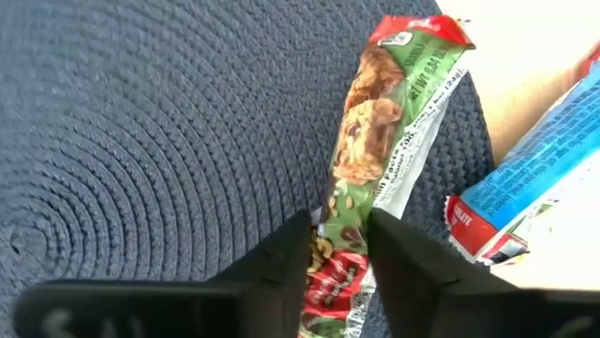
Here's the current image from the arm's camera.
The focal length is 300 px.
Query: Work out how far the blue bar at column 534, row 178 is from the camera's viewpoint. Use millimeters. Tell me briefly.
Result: The camera is 98 millimeters from the blue bar at column 534, row 178.
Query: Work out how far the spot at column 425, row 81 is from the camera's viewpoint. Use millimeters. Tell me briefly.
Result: The camera is 88 millimeters from the spot at column 425, row 81.
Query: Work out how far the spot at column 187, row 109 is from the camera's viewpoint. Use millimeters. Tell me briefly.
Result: The camera is 122 millimeters from the spot at column 187, row 109.
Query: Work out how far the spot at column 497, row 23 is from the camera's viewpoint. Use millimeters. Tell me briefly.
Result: The camera is 131 millimeters from the spot at column 497, row 23.
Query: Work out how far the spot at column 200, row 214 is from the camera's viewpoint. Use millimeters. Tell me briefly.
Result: The camera is 120 millimeters from the spot at column 200, row 214.
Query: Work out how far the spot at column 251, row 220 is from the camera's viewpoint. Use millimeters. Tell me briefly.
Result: The camera is 120 millimeters from the spot at column 251, row 220.
